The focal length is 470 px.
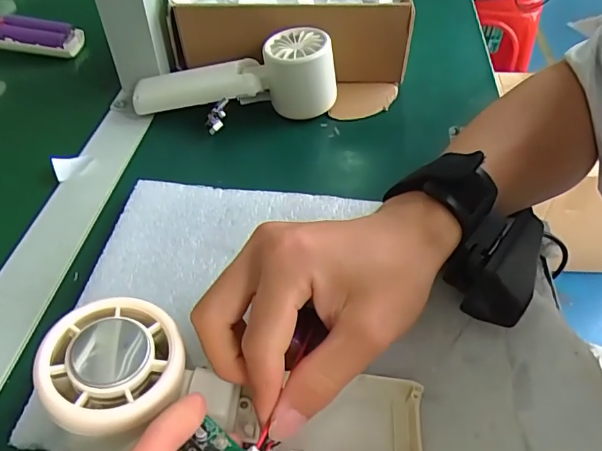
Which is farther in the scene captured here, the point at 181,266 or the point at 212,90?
the point at 212,90

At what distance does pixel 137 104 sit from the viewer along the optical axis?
0.39 meters

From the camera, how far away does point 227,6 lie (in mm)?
379

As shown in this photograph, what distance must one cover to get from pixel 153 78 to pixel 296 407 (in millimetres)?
316

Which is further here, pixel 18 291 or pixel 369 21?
pixel 369 21

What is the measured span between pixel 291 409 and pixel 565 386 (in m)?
0.14

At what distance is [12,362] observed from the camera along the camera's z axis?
0.839ft

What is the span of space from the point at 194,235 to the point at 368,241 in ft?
0.44

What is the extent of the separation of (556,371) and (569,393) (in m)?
0.01

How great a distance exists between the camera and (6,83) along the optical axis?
50.1 cm

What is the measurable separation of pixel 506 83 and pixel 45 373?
127.5 centimetres

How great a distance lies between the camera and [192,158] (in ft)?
1.27

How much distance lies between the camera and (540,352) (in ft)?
0.81

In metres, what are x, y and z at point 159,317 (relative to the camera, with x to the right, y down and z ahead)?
(-0.061, 0.040, 0.204)

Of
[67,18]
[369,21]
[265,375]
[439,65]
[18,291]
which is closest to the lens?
[265,375]

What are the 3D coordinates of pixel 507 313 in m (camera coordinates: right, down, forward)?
(0.105, 0.045, 0.239)

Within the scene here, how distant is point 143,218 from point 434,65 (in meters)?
0.32

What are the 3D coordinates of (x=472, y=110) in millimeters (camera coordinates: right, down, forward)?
(154, -103, 425)

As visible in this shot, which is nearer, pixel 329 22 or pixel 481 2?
pixel 329 22

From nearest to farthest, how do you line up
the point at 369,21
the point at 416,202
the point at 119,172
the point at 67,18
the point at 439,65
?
the point at 416,202
the point at 119,172
the point at 369,21
the point at 439,65
the point at 67,18

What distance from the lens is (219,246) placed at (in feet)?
0.97

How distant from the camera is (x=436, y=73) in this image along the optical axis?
0.45 m

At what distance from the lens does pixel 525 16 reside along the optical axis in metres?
1.34
